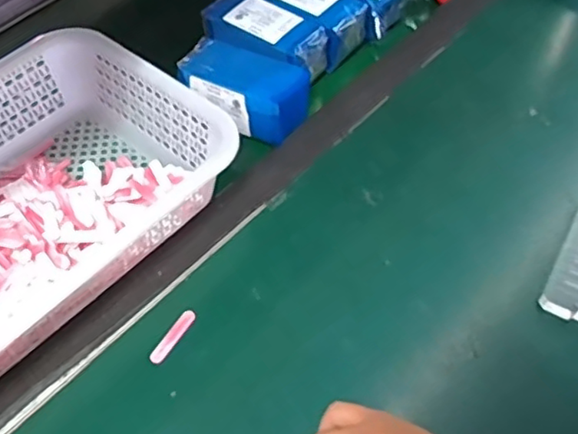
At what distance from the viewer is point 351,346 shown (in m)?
0.480

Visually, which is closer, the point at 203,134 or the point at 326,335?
the point at 326,335

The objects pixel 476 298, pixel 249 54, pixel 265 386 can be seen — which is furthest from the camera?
pixel 249 54

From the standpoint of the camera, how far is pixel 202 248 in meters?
0.536

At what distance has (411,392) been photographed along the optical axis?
46.1 cm

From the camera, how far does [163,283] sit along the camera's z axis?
51.2 cm

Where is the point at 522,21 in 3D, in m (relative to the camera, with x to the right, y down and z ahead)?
(0.271, -0.231, 0.767)

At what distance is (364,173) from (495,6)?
333mm

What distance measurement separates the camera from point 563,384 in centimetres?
47.9

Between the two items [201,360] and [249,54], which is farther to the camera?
[249,54]

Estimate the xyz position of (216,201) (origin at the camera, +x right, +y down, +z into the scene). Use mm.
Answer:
(-70, -14, 568)

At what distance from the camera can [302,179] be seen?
0.586 metres

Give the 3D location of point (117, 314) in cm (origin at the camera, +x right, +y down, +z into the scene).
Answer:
(-14.4, 8.1, 49.4)

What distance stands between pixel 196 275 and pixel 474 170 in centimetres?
27.7

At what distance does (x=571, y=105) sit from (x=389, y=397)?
0.372 metres

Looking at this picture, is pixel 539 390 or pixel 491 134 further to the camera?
pixel 491 134

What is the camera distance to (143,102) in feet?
1.932

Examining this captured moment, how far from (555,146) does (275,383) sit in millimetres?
354

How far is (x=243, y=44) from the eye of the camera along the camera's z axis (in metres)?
0.629

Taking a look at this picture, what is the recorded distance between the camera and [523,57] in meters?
0.730

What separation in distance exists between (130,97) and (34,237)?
189 millimetres

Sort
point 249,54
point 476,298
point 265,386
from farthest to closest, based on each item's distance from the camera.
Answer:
1. point 249,54
2. point 476,298
3. point 265,386

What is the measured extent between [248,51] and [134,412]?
0.366m
